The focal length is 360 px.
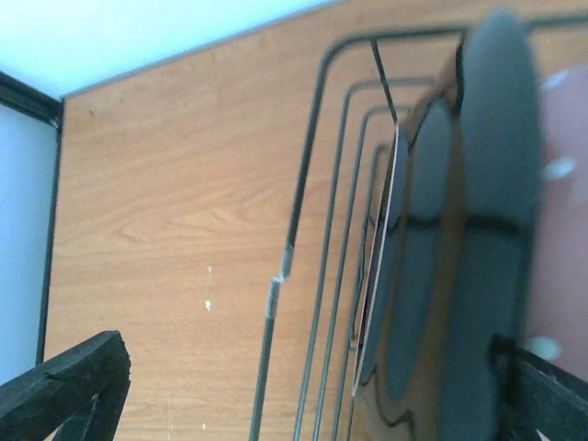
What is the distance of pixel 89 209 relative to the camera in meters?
0.43

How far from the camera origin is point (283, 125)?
35.4 cm

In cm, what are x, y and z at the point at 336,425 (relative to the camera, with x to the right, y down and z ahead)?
(3.6, 16.1, 28.1)

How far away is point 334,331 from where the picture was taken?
0.30 meters

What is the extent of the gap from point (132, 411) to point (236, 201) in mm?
232

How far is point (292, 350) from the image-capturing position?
0.31 metres

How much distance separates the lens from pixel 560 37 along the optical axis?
0.28 meters

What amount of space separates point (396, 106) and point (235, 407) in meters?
0.30

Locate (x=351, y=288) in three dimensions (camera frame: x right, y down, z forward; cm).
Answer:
(5.0, 5.6, 30.0)

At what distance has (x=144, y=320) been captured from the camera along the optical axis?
0.37 meters

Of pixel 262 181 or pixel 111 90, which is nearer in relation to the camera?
pixel 262 181

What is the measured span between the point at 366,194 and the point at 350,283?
77 millimetres

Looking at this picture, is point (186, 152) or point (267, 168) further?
point (186, 152)

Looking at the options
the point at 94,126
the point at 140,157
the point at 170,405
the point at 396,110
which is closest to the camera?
the point at 396,110

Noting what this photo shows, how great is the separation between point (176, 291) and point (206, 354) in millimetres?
69

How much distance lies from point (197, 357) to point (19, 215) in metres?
0.34

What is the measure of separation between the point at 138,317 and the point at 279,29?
33.8cm

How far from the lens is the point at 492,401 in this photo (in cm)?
8.2

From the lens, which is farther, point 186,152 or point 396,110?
point 186,152

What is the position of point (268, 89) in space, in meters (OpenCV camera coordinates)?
(-0.023, -0.136, 0.369)

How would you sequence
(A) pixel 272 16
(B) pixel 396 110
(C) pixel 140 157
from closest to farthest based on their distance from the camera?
(B) pixel 396 110 < (A) pixel 272 16 < (C) pixel 140 157

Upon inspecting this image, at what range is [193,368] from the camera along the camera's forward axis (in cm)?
33.8

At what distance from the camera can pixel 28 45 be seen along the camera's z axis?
0.41 metres
